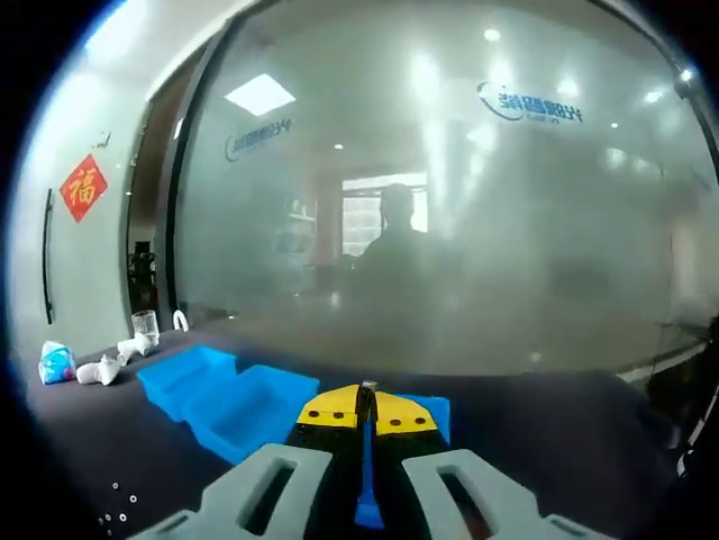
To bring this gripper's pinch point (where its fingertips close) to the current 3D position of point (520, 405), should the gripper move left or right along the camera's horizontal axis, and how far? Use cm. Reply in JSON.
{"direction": "right", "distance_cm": 20.9}

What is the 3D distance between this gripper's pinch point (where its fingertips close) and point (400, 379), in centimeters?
29.8

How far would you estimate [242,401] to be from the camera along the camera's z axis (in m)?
0.267

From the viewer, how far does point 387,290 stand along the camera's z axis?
428 millimetres

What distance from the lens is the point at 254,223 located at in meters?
0.496

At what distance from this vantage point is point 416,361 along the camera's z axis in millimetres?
429

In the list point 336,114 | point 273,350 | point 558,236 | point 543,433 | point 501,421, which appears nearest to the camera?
point 543,433

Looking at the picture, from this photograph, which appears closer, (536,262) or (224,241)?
(536,262)

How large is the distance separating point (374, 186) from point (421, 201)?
0.091 meters

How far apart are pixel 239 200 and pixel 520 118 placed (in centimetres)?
65.4

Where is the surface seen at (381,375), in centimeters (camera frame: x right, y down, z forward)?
(1.6, 18.1, 41.5)

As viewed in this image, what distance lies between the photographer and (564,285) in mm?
332

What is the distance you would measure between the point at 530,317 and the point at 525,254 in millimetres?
115

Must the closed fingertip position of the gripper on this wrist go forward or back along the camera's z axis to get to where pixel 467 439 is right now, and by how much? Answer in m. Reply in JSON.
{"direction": "forward", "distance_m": 0.096}

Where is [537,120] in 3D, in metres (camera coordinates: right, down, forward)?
(0.322, -0.305, 0.304)

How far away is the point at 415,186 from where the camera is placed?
0.392 metres

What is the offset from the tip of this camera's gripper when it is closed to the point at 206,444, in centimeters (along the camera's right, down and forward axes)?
(-21.1, 14.5, 4.9)

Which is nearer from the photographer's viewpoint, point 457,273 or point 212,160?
point 457,273

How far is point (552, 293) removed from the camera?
342 millimetres

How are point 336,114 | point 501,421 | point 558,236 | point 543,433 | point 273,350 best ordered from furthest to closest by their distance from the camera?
1. point 273,350
2. point 336,114
3. point 558,236
4. point 501,421
5. point 543,433

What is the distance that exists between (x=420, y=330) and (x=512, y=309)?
17.4 centimetres

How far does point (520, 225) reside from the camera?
13.71 inches

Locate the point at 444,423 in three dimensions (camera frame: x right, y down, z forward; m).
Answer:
(0.075, 0.154, 0.208)

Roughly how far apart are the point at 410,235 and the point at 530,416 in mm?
353

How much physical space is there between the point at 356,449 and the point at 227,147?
0.733m

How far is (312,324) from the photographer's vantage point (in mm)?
482

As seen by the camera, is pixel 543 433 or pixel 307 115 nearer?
pixel 543 433
